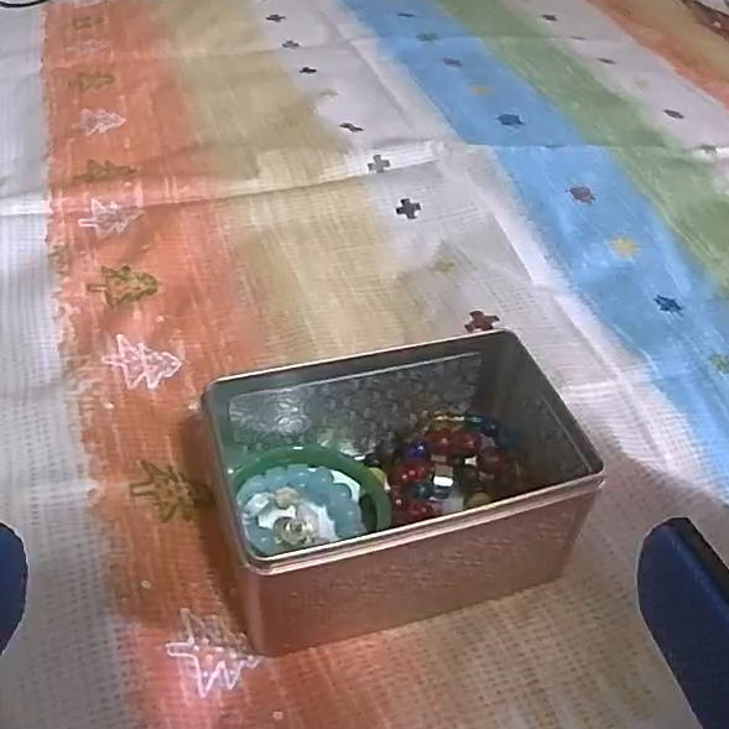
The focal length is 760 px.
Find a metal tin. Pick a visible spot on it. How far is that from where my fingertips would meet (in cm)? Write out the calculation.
Where the fingertips would meet: at (329, 516), depth ≈ 13.1 cm
Metal tin: at (395, 576), depth ≈ 25.8 cm
Forward = object depth - fingertip depth = 25.8 - 13.1 = 12.7 cm
Right of the fingertips ≈ 2.3 cm
Down from the fingertips ≈ 5.6 cm
Straight-line distance = √(forward² + right² + down²) = √(12.7² + 2.3² + 5.6²) = 14.1 cm
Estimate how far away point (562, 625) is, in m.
0.282
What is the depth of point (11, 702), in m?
0.238
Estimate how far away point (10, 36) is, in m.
0.656
